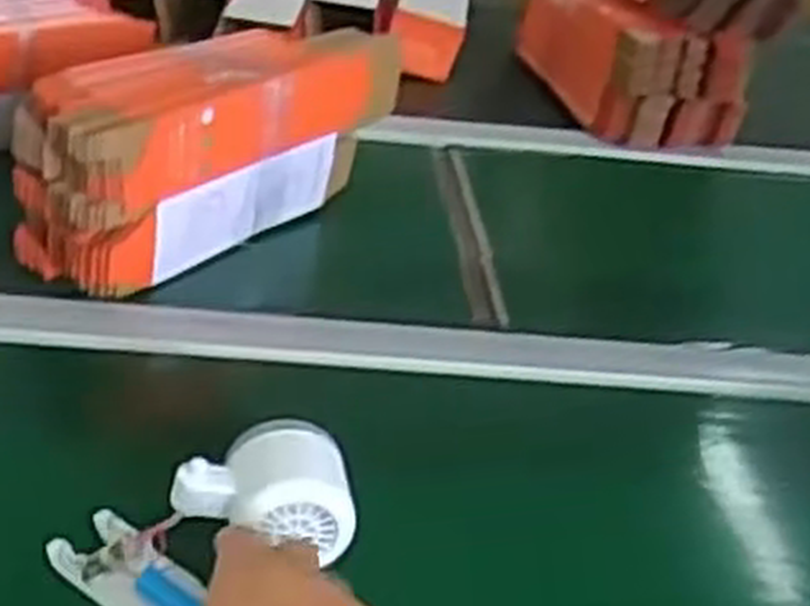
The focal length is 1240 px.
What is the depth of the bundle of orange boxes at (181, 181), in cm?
84.3
